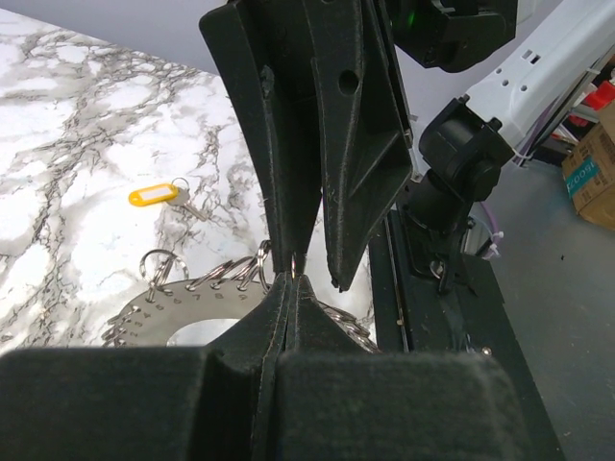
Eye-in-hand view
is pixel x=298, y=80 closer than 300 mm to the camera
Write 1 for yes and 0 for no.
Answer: 1
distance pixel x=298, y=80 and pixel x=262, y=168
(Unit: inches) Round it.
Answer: 2 in.
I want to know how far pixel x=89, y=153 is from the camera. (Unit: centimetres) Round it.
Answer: 40 cm.
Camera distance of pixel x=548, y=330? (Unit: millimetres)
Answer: 413 mm.
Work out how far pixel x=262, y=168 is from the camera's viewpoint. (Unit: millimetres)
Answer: 164 mm.
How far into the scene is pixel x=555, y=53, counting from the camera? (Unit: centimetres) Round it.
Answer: 33 cm.
